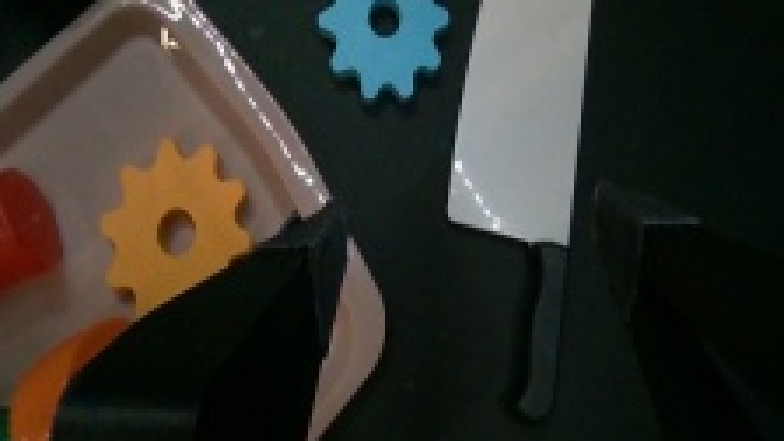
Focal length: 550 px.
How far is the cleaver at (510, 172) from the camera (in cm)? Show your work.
True span: about 5.5 cm
Edge pixels: (458, 167), (573, 179)
Apparent span = sqrt((573 - 458)^2 + (179 - 167)^2) = 116 px
Distance from the camera = focal length * true span / apparent span = 550 * 5.5 / 116 = 26.1 cm
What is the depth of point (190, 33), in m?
0.231
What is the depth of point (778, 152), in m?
0.277
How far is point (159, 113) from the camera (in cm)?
23.6
